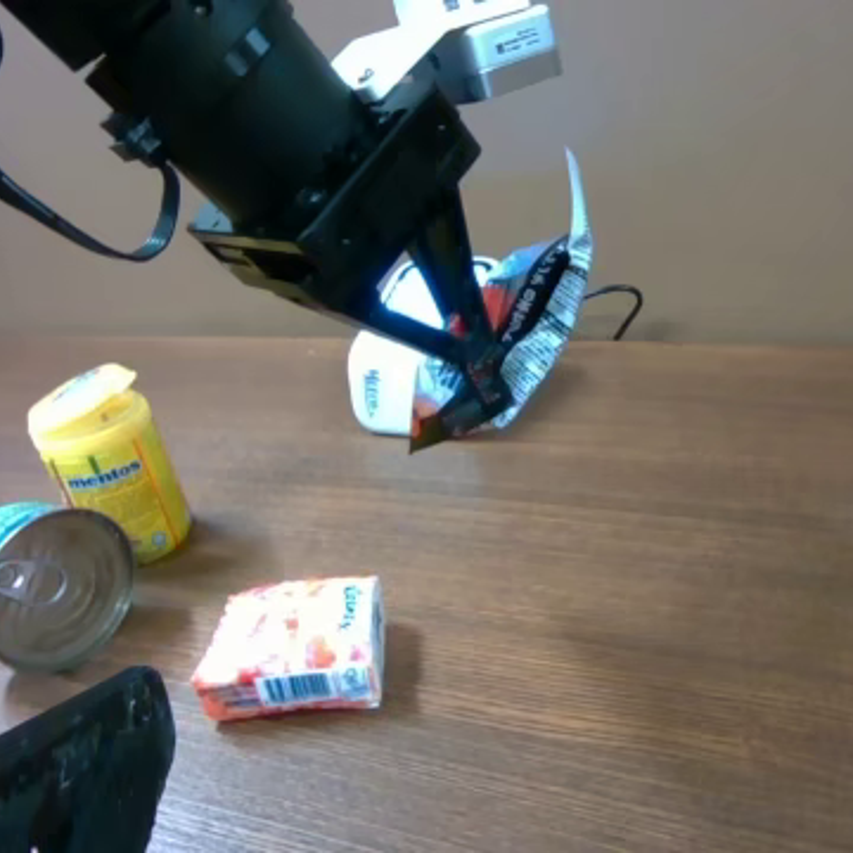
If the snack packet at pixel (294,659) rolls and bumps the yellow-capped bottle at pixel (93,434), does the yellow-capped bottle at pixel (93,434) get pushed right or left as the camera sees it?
left
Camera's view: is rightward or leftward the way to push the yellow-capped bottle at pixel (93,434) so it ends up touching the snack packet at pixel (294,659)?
rightward
